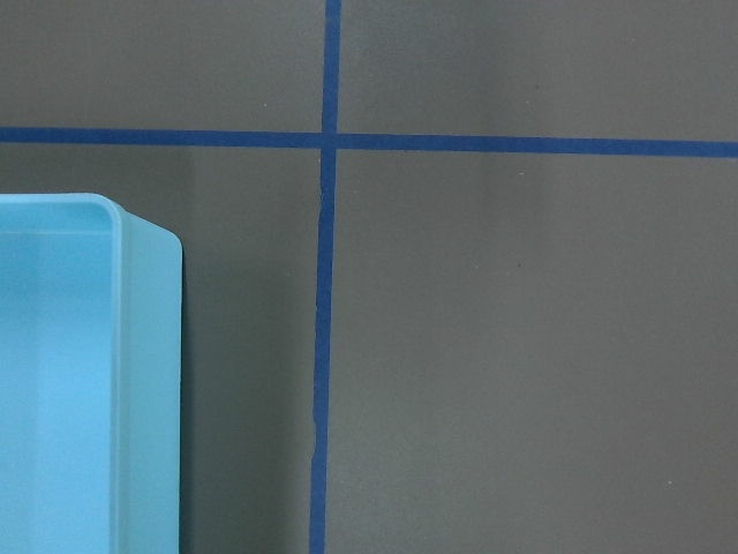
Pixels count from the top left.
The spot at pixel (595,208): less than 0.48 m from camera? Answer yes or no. Yes.
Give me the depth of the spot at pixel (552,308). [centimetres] 35.8 cm.
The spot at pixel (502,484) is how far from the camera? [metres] 0.358 m.
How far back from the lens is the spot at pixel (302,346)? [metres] 0.359 m.
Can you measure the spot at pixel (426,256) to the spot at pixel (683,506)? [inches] 9.5 in.
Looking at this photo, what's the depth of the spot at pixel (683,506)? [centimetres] 35.7 cm.
